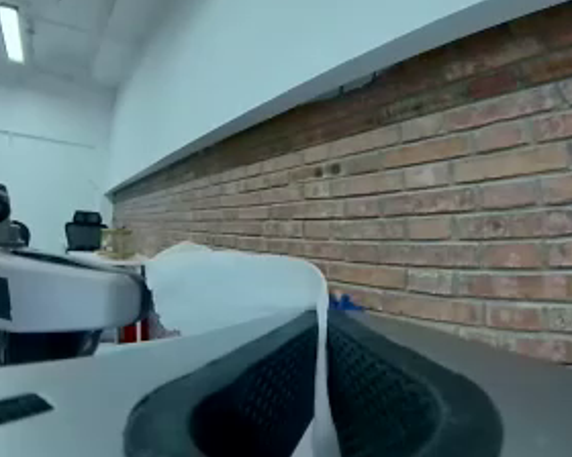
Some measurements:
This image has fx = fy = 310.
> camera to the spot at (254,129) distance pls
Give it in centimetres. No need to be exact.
Close to 122 centimetres.
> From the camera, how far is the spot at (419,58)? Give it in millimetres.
Estimated at 628 millimetres.
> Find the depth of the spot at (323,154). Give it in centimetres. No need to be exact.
Estimated at 90 centimetres.
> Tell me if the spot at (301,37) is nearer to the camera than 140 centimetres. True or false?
true
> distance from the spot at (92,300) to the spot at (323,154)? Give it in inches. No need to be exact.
Approximately 33 inches.
